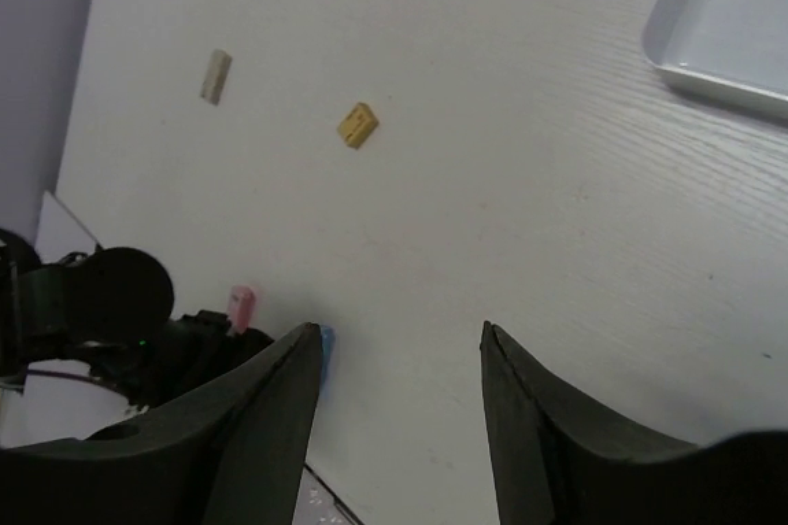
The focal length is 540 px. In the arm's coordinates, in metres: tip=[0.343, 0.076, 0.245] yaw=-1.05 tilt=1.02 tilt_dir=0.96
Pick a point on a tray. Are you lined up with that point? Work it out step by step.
Tray: at (754, 28)
Spot straight below the gripper: (622, 303)
Gap right in the image ≈ 0.073 m
Gap up in the image ≈ 0.157 m
Image right, in the arm's axes = (cos(yaw), sin(yaw)) = (cos(-1.05), sin(-1.05)) = (0.498, -0.867)
Image up, in the arm's axes = (-sin(yaw), cos(yaw)) = (0.867, 0.498)
Move = gap right · image right + gap up · image up = 0.073 · (0.498, -0.867) + 0.157 · (0.867, 0.498) = (0.172, 0.015) m
Goal = tip + move = (0.343, 0.076) + (0.172, 0.015) = (0.515, 0.091) m
Distance to move = √(0.172² + 0.015²) = 0.173 m
Lined up (within 0.02 m)? 0.173 ≥ 0.02, so no
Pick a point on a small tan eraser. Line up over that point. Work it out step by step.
Small tan eraser: at (361, 122)
Spot straight below the gripper: (622, 303)
Gap right in the image ≈ -0.210 m
Gap up in the image ≈ 0.143 m
Image right, in the arm's axes = (cos(yaw), sin(yaw)) = (cos(-1.05), sin(-1.05)) = (0.498, -0.867)
Image up, in the arm's axes = (-sin(yaw), cos(yaw)) = (0.867, 0.498)
Move = gap right · image right + gap up · image up = -0.210 · (0.498, -0.867) + 0.143 · (0.867, 0.498) = (0.019, 0.253) m
Goal = tip + move = (0.343, 0.076) + (0.019, 0.253) = (0.362, 0.329) m
Distance to move = √(0.019² + 0.253²) = 0.254 m
Lined up to begin with (within 0.02 m)? 0.254 ≥ 0.02, so no
